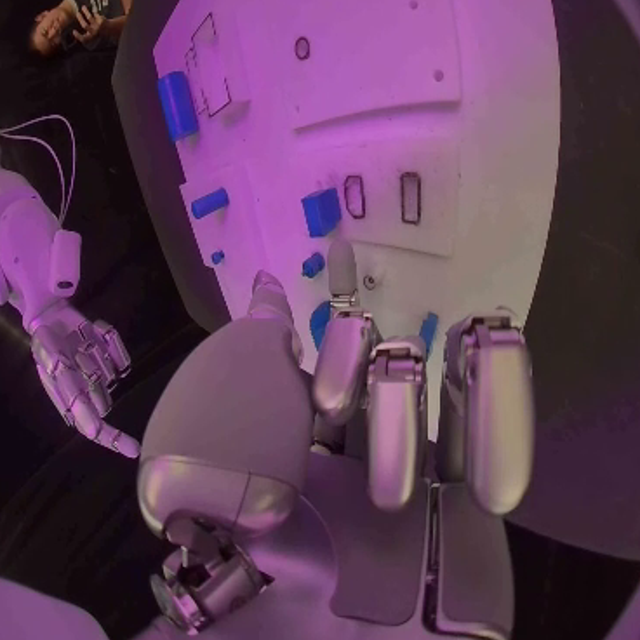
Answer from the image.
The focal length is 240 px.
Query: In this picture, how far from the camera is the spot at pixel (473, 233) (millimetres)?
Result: 118 millimetres
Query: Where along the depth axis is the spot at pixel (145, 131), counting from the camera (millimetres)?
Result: 300 millimetres
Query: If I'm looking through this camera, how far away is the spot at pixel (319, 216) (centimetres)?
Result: 14.5 centimetres
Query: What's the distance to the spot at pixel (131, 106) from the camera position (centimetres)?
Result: 29.5 centimetres
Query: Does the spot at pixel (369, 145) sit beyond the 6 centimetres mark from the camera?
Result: Yes
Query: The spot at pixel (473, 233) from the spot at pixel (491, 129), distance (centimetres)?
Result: 4.8 centimetres
